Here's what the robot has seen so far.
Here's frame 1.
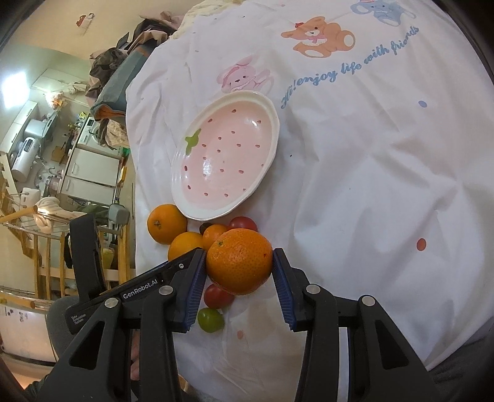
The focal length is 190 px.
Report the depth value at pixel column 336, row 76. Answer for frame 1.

7 inches.

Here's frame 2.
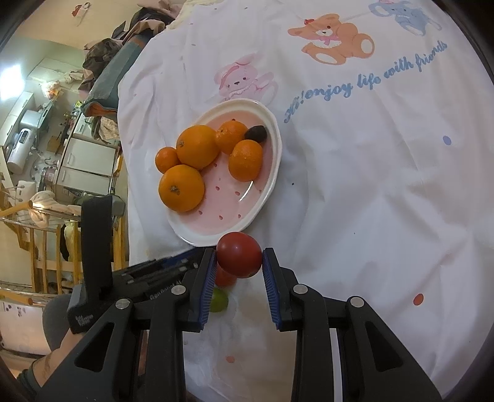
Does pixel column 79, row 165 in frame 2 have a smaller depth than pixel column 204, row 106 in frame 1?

No.

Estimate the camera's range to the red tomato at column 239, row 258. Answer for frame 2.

4 inches.

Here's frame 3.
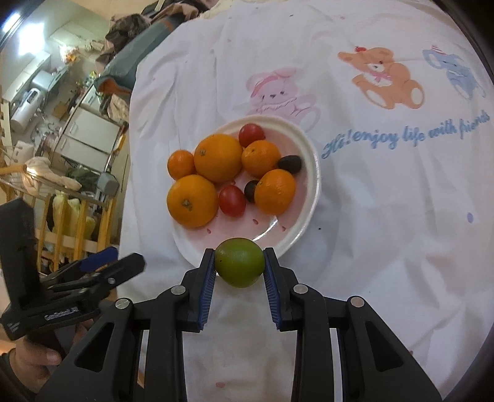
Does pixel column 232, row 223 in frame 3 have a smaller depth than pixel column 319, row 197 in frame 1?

No.

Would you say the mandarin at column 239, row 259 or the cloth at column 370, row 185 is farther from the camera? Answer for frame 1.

The cloth.

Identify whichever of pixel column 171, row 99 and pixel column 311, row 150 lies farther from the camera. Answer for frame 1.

Pixel column 171, row 99.

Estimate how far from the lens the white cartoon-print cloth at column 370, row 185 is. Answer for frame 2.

5 inches.

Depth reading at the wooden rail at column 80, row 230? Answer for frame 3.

45 inches.

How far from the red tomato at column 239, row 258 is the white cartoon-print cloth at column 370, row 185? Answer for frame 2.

5 inches.

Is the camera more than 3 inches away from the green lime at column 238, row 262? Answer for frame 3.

Yes.

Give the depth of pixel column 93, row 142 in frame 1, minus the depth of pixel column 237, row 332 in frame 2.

70 inches.

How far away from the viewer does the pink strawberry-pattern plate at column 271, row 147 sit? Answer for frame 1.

8 inches.

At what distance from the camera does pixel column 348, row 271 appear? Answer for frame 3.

5 inches.

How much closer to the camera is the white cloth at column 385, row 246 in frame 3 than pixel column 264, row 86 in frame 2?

4 inches.

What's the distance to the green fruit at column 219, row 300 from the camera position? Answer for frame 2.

8 inches.

